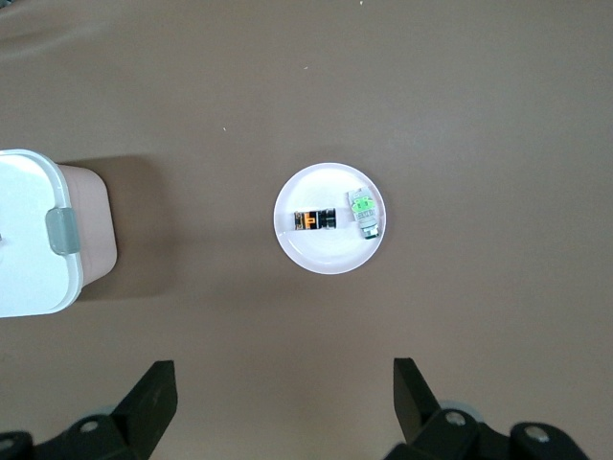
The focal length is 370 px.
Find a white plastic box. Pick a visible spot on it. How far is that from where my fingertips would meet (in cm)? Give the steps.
Where the fingertips would meet: at (284, 366), depth ≈ 16.4 cm
White plastic box: at (58, 246), depth ≈ 50.7 cm
Forward = object depth − fingertip depth = 50.7 − 16.4 = 34.3 cm
Right of the fingertips ≈ -33.4 cm
Down from the fingertips ≈ -3.9 cm
Straight-line distance = √(forward² + right² + down²) = √(34.3² + (-33.4)² + (-3.9)²) = 48.0 cm
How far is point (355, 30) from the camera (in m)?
0.573
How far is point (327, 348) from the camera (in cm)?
65.6
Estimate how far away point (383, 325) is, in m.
0.640
